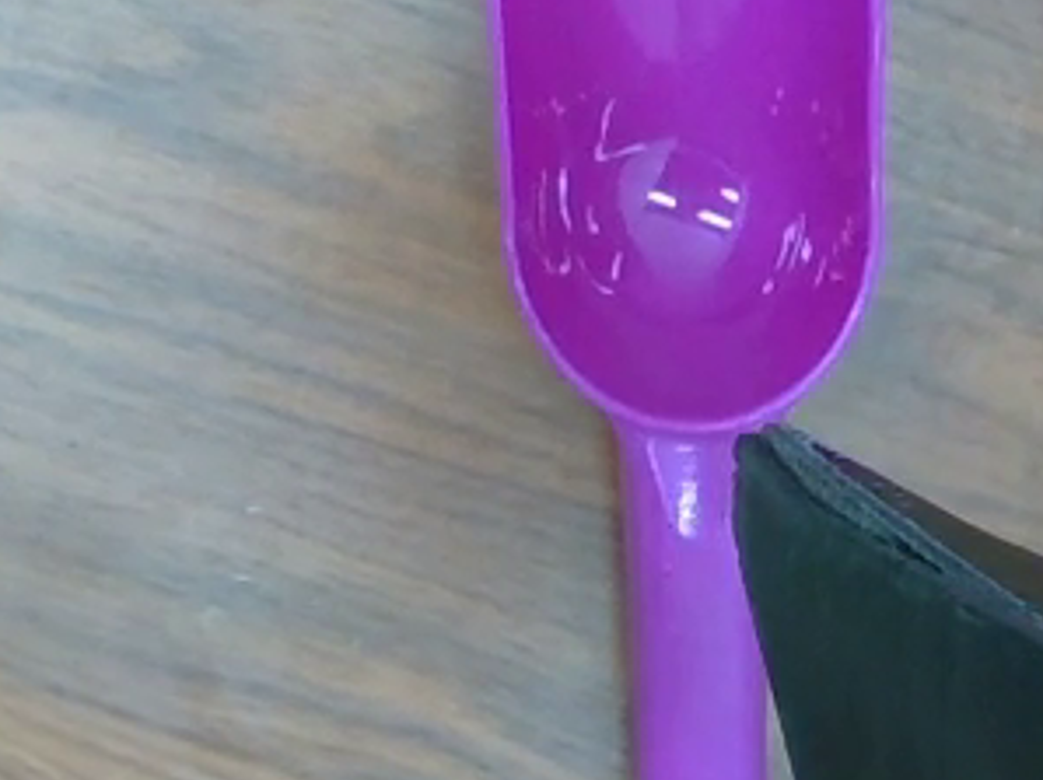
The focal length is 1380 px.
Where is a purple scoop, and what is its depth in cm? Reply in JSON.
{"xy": [687, 19], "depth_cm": 22.3}
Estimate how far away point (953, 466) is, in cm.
25.8
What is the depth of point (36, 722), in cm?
28.2
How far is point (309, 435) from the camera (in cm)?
26.9
